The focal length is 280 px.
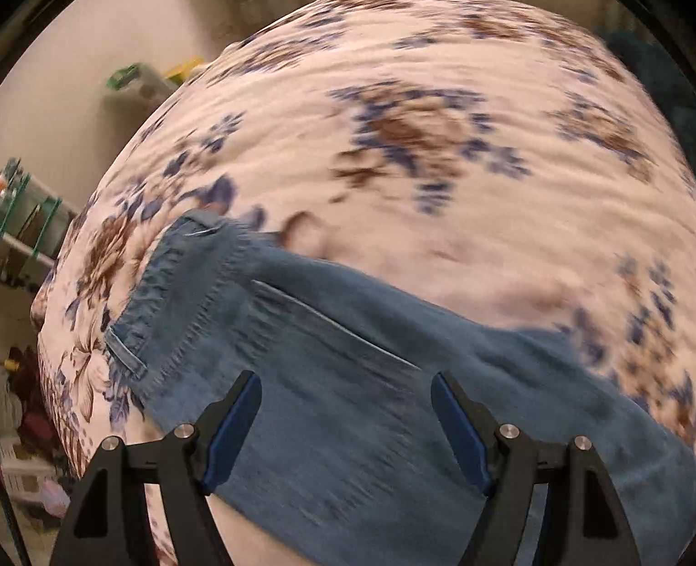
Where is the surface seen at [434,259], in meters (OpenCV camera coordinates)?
(0.068, -0.019, 0.213)

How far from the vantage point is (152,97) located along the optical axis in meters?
0.790

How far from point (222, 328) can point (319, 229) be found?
0.114 metres

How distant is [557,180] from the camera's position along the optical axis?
8.75 inches

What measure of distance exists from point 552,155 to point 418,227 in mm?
201

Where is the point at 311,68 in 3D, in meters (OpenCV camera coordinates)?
(-0.055, -0.337, 0.341)

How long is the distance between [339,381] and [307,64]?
46.1cm

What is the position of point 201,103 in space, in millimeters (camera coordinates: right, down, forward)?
(-260, -328, 380)

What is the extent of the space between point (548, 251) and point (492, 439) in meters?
0.205

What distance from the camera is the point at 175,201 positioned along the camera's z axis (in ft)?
0.943

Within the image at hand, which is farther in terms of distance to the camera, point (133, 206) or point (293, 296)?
point (133, 206)

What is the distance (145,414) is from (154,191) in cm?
28.8

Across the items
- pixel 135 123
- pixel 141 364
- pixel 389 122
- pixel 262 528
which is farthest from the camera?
pixel 135 123

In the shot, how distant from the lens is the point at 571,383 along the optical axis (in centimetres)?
15.2

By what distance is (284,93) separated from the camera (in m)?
0.325

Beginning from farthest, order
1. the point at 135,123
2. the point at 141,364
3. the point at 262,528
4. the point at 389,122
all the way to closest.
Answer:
the point at 135,123
the point at 389,122
the point at 141,364
the point at 262,528

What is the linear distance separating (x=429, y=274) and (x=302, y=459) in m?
0.167

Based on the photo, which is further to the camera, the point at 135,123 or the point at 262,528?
the point at 135,123

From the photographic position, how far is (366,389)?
0.178 m

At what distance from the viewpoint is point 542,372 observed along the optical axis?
0.159 metres

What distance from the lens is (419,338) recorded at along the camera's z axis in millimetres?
175

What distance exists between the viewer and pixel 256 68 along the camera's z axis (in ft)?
1.272

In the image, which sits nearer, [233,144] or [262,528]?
[262,528]
